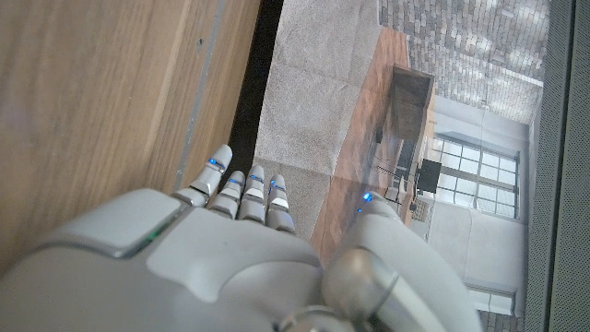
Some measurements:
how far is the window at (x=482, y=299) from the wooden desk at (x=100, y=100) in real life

roughly 84 centimetres

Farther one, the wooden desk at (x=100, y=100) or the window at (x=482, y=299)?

My answer is the window.

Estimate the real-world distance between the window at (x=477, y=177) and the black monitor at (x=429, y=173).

It comes to 15 centimetres.

